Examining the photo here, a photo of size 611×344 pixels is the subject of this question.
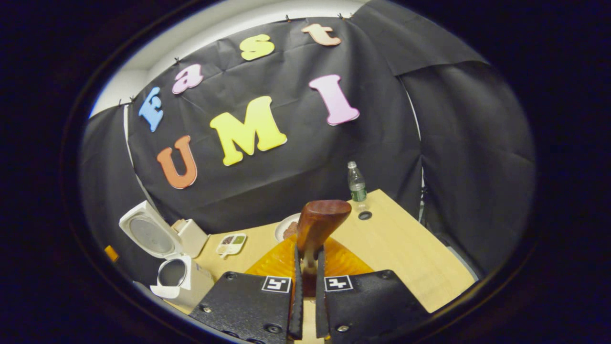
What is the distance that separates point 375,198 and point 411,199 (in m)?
0.452

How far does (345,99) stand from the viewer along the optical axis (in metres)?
0.661

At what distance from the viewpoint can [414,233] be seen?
1.110 feet

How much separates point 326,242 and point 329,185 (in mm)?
638

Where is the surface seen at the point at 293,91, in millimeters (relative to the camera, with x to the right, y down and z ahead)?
(-64, -476, 657)

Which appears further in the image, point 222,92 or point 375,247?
point 222,92

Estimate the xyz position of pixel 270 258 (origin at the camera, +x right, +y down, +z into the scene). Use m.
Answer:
(-0.026, 0.068, 0.095)

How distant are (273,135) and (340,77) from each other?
498 mm

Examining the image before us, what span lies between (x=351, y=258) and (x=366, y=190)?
2.416 feet

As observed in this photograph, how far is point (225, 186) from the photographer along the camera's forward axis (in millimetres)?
721

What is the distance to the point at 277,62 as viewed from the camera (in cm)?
61.1

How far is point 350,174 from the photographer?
1.702 feet

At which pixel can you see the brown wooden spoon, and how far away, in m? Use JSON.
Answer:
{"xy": [317, 224], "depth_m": 0.082}

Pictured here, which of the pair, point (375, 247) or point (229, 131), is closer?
point (375, 247)

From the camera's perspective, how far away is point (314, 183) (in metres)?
0.743

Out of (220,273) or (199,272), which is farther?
(220,273)

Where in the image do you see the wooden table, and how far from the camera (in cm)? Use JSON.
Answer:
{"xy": [405, 248], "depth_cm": 30.6}

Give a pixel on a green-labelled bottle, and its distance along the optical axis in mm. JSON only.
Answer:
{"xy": [355, 183], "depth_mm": 510}

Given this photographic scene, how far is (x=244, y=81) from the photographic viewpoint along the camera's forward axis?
62.2 cm

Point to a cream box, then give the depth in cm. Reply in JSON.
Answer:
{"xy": [191, 236], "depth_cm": 54.3}

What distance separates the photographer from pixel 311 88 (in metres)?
0.655
